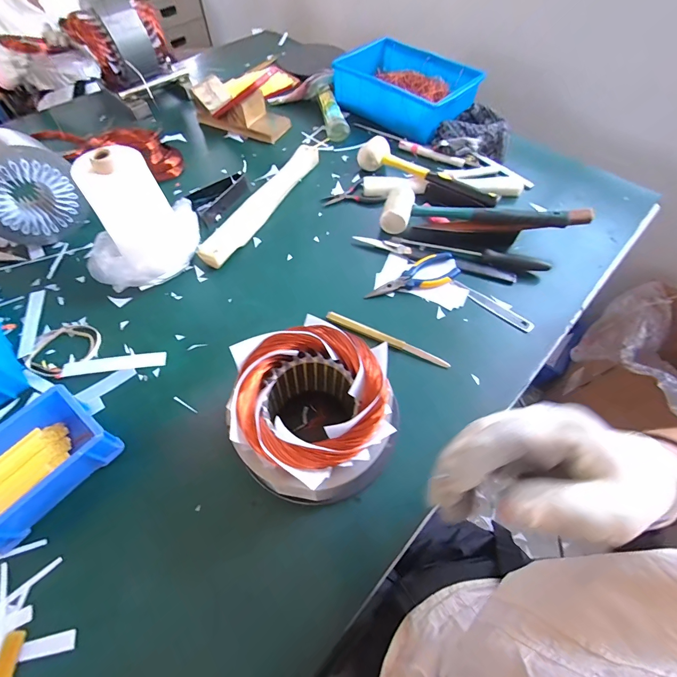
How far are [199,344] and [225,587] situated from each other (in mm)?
292

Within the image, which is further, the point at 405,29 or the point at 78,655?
the point at 405,29

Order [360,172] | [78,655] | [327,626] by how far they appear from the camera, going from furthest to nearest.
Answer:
[360,172]
[327,626]
[78,655]

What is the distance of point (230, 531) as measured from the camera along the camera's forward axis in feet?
1.228

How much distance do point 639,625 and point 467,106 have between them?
0.891 m

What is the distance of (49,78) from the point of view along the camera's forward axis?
98.2 cm

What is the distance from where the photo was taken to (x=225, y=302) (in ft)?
1.704

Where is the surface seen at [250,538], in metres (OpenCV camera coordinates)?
(-0.099, 0.226, 0.381)

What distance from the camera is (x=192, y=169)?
70.7cm

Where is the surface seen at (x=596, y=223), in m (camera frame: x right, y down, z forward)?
(0.475, -0.211, 0.618)

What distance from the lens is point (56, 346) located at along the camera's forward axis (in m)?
0.471

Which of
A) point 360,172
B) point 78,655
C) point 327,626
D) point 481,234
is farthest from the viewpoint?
point 360,172

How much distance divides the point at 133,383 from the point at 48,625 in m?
0.247

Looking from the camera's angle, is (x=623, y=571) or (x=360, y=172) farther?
(x=360, y=172)

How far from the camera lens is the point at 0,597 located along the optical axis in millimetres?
326

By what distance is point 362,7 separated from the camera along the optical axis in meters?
1.421

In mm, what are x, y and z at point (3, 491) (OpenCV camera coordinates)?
(-360, 164, 362)

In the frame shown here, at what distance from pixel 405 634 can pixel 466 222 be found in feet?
1.893

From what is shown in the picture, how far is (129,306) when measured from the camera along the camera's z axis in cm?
51.1

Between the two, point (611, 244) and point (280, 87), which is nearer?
point (611, 244)

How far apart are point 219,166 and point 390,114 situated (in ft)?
1.295

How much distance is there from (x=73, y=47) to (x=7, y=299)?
66.4cm

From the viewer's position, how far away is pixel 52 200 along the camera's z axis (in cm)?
54.9
